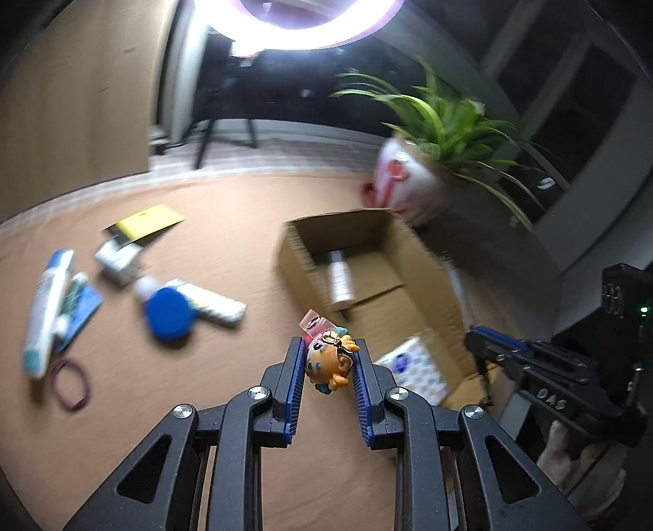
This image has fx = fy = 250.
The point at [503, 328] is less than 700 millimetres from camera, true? Yes
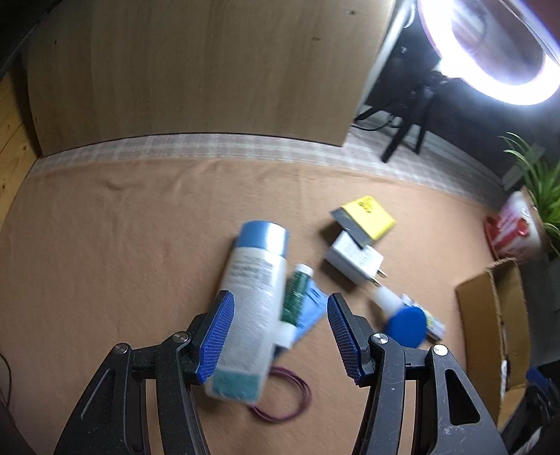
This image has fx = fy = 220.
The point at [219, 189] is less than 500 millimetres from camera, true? Yes
